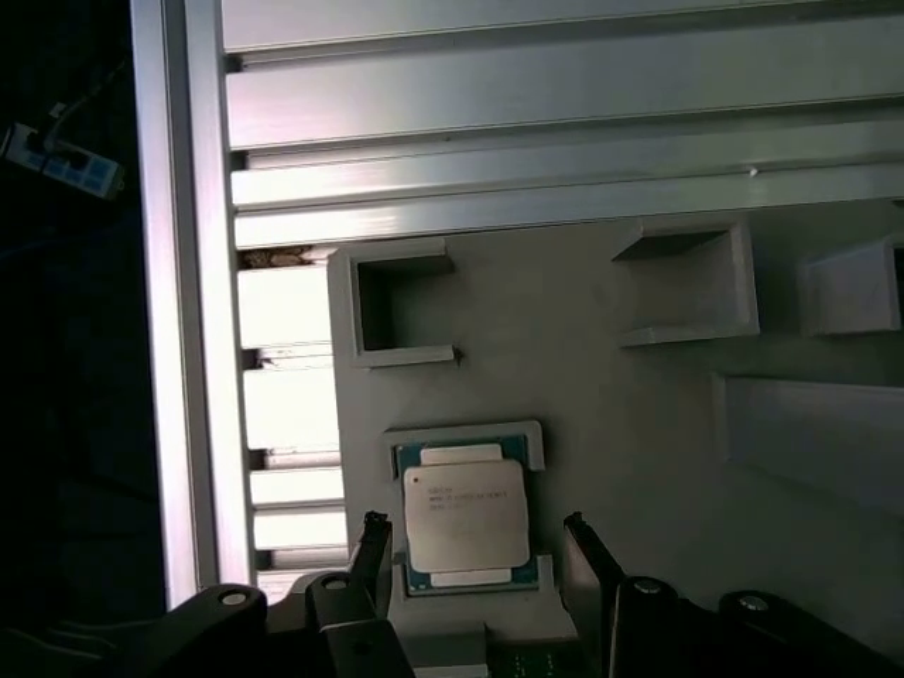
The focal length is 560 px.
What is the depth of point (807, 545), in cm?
20.4
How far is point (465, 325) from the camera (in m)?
0.211
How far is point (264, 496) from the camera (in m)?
0.220
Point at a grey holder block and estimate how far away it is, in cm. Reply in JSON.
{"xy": [692, 269], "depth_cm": 19.9}
